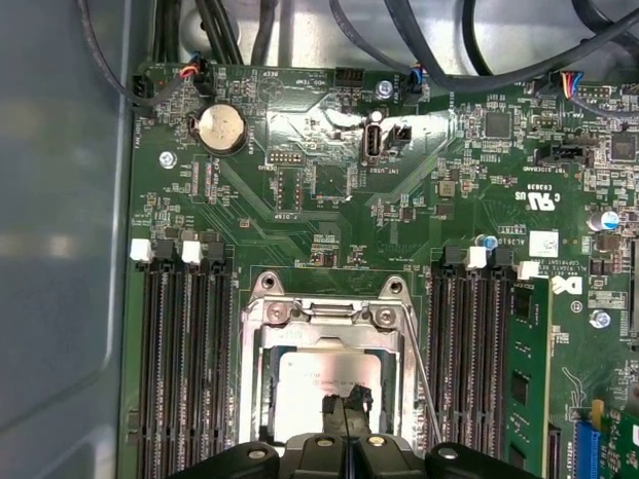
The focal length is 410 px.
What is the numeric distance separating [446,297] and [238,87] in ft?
0.429

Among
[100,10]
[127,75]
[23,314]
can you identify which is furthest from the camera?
[127,75]

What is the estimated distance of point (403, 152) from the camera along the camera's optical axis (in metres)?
0.183

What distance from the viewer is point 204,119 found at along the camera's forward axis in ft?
0.574

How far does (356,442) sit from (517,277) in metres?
0.105

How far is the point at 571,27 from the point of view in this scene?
201mm

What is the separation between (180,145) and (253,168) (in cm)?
3.4

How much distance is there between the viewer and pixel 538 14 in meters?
0.201

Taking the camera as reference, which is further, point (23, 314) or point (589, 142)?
point (589, 142)

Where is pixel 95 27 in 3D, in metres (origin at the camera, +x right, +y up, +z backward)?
(-0.085, 0.080, -0.153)

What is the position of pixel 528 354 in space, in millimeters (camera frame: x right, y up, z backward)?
(83, -46, -160)

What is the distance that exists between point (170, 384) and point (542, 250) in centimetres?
17.6

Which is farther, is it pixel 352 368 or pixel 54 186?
pixel 352 368

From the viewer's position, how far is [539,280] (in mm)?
156

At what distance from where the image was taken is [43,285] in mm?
129

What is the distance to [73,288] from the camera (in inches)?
5.70

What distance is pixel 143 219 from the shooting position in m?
0.180

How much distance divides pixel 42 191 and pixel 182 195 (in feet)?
0.196

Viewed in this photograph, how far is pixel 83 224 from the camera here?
0.150 metres

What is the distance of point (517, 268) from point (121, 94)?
0.601ft

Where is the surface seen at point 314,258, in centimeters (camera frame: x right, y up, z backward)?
(-0.2, -0.8, -18.1)

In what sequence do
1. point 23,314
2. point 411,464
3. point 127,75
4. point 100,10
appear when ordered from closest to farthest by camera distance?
1. point 411,464
2. point 23,314
3. point 100,10
4. point 127,75

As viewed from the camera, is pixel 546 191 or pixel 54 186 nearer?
pixel 54 186
